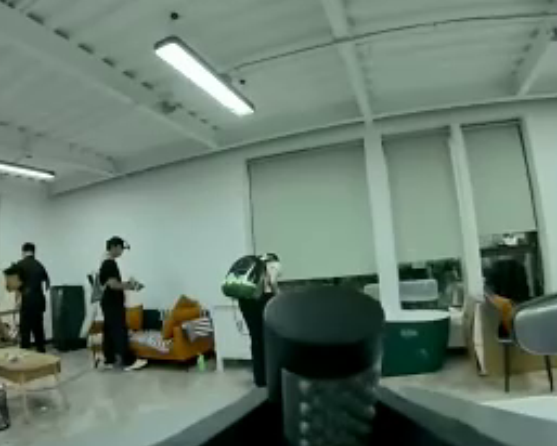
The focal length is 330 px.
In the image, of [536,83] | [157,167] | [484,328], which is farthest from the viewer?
[157,167]

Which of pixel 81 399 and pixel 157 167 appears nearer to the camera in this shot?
pixel 81 399

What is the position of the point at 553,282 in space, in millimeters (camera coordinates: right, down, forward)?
(2830, 612, 2673)

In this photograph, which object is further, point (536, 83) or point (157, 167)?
point (157, 167)

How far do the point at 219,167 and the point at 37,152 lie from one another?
222.3 cm

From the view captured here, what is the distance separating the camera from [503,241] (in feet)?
10.01

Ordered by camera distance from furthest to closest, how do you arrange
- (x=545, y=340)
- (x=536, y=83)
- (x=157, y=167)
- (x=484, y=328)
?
1. (x=157, y=167)
2. (x=536, y=83)
3. (x=484, y=328)
4. (x=545, y=340)

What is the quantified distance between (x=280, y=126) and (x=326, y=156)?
642mm

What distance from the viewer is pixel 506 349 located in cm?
205.8

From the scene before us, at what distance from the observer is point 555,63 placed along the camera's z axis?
2373mm

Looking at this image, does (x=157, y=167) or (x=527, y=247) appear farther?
(x=157, y=167)

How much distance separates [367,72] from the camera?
111.75 inches

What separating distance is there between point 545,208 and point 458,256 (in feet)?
3.53

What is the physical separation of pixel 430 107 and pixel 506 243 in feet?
5.58

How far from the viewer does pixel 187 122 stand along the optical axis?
135.35 inches

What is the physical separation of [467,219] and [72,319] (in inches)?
214.57

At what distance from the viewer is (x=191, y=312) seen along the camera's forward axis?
12.104ft

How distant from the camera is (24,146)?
3285mm

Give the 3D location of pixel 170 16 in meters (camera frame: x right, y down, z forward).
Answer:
(-0.755, -1.395, 1.992)

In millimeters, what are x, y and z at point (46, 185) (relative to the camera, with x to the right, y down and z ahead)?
(-4071, -675, 5205)

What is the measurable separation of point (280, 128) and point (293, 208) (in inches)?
37.55

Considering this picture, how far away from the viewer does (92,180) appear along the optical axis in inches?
188.40

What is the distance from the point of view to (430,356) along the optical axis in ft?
8.44
